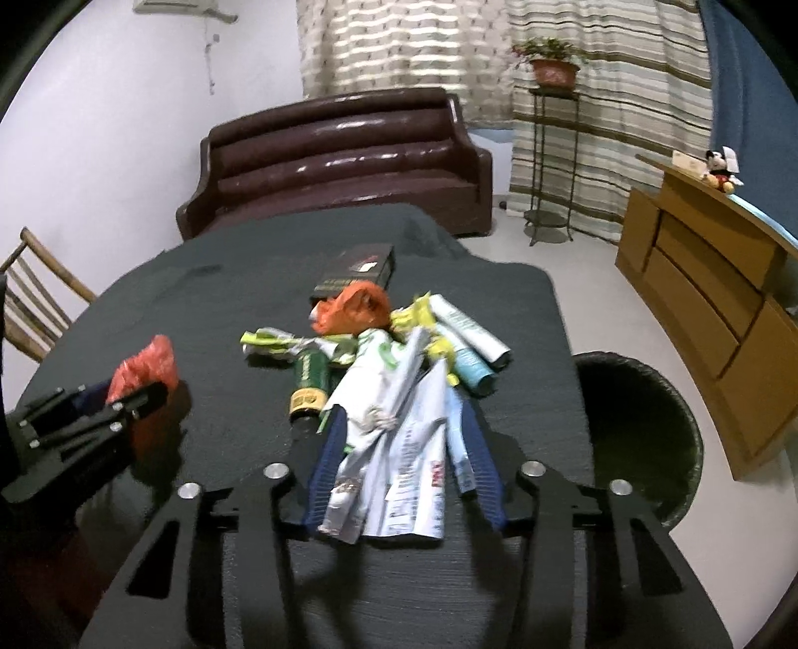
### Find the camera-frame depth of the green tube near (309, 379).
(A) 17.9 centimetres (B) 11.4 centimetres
A

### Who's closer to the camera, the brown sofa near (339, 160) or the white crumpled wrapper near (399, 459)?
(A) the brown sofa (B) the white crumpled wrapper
B

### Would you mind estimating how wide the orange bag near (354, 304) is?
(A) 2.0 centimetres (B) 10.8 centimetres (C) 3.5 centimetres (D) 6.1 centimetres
C

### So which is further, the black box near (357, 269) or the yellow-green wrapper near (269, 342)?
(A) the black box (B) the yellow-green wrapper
A

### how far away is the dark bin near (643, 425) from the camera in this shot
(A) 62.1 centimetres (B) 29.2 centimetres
B

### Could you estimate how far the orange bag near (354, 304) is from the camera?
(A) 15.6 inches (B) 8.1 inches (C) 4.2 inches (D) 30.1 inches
B

